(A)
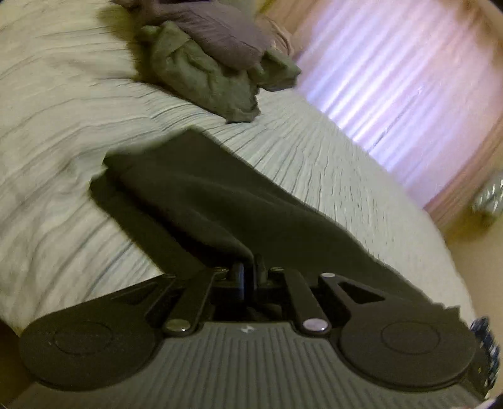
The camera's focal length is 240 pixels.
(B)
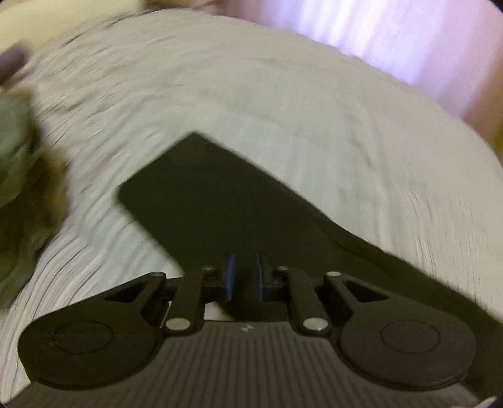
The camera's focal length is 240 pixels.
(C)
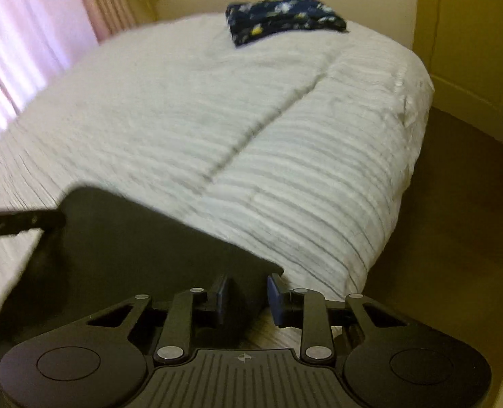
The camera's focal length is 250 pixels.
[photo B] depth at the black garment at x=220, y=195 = 22.6 centimeters
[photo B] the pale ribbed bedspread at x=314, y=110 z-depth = 36.1 centimeters
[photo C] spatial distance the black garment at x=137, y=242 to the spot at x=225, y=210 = 8.9 centimeters
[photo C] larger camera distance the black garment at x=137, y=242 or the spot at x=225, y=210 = the spot at x=225, y=210
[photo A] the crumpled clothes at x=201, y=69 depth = 28.2 centimeters
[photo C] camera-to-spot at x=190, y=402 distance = 3.8 centimeters
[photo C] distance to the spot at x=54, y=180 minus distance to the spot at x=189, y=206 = 10.5 centimeters
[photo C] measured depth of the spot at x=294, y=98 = 34.9 centimeters
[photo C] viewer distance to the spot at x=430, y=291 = 62.8 centimeters
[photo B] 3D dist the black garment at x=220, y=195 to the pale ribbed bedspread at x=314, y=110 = 24.3 centimeters
